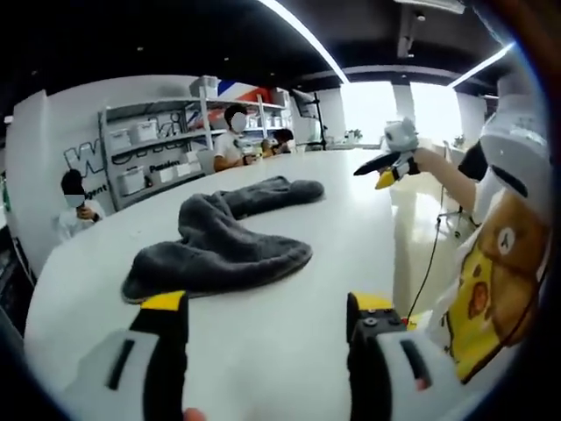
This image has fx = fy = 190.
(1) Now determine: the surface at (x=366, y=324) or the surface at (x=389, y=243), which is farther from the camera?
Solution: the surface at (x=389, y=243)
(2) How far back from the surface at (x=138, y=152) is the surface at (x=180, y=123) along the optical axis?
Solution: about 0.585 m
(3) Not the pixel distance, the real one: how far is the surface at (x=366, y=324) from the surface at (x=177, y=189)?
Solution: about 1.182 m
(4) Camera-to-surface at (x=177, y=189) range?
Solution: about 1.036 m
